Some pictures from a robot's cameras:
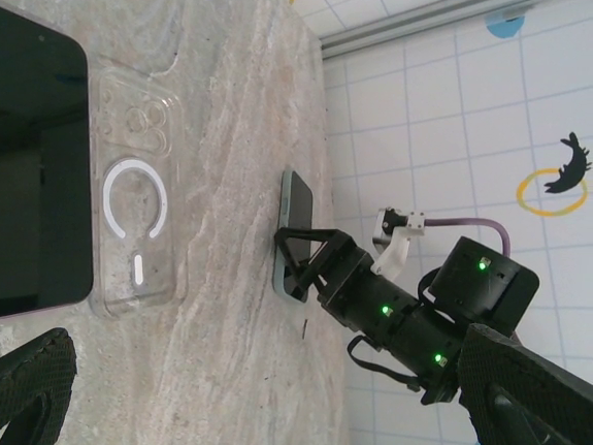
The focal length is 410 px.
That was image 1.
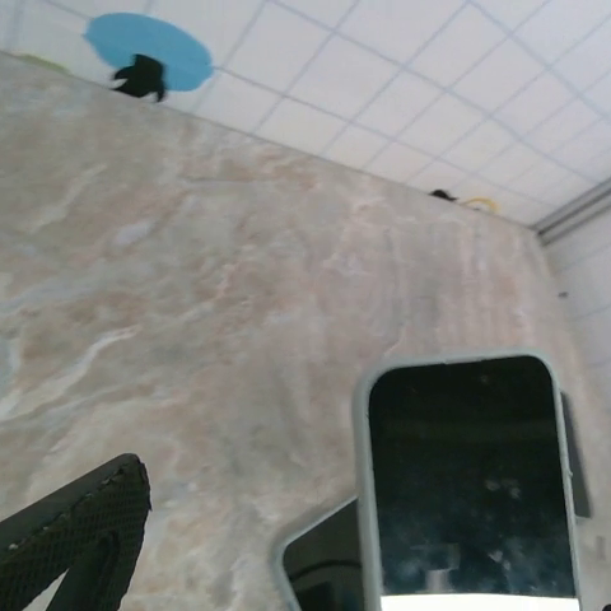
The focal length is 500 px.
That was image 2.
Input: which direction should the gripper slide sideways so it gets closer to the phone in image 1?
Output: Left
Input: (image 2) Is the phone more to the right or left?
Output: Right
